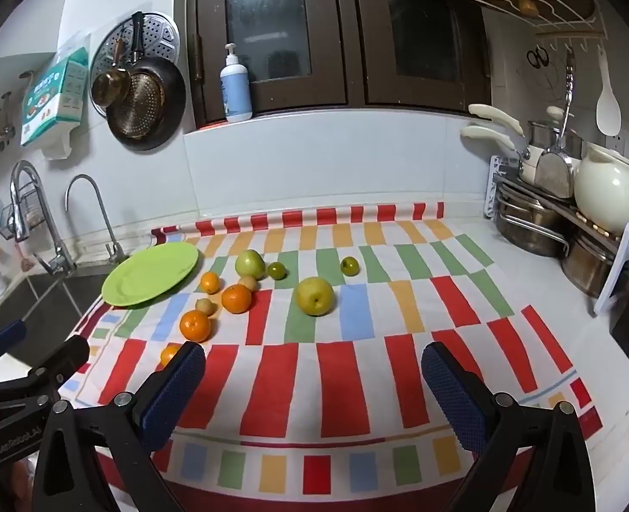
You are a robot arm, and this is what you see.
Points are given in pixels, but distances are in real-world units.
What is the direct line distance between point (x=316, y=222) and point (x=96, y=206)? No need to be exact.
65 cm

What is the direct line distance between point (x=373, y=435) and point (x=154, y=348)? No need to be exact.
29 cm

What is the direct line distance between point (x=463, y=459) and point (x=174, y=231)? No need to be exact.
69 cm

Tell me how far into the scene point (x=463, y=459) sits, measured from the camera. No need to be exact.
15 cm

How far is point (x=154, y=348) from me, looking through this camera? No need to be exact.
29 cm

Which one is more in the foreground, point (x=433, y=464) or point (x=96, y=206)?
Point (x=433, y=464)

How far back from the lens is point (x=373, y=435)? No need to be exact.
19 cm

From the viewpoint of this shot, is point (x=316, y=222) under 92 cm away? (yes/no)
Yes

